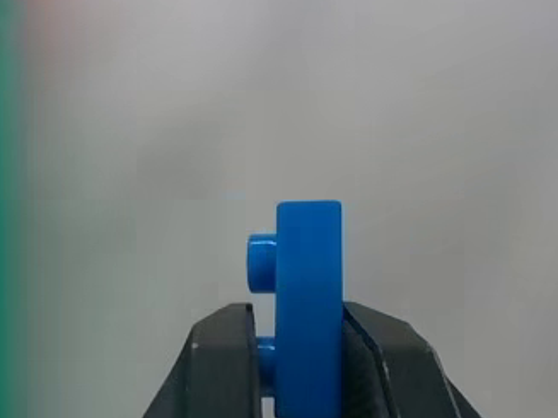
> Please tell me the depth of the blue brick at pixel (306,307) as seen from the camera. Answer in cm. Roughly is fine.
About 9 centimeters
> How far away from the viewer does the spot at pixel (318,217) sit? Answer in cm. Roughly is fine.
About 9 centimeters
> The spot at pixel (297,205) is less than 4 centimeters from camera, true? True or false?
False
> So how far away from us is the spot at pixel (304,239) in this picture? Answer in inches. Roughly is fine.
About 4 inches
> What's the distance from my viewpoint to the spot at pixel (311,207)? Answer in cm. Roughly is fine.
About 9 centimeters
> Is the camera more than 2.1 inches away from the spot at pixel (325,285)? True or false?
True
